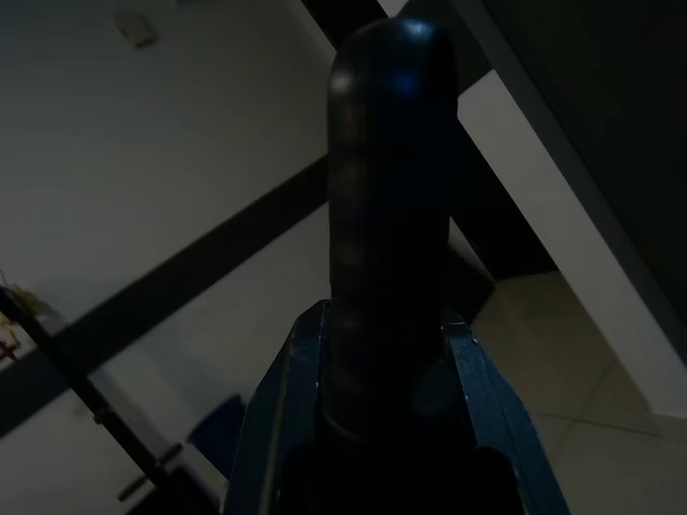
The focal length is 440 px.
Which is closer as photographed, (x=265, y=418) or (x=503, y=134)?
(x=265, y=418)

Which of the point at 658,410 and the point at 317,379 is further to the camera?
the point at 658,410

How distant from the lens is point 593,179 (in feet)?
2.706

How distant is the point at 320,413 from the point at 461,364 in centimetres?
2.6

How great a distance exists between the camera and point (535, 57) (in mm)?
781

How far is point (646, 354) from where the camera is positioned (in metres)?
0.882

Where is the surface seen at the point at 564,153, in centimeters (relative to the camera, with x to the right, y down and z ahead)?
(41.2, -19.4, 80.9)

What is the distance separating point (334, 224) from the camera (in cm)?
6.8

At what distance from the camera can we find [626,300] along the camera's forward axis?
33.56 inches

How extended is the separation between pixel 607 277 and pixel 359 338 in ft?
3.094

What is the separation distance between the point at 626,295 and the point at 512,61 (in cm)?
50.7

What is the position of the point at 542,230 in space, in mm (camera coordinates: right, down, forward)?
(409, -55, 896)

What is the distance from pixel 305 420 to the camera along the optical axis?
2.54 inches

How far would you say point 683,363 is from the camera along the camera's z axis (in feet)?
2.758

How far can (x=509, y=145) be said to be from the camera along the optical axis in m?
0.837

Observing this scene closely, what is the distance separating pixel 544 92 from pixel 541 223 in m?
0.256

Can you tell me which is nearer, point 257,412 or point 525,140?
point 257,412

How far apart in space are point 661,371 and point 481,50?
0.740 m

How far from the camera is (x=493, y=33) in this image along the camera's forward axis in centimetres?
78.8

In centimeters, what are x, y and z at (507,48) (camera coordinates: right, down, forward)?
(29.8, -38.5, 79.3)
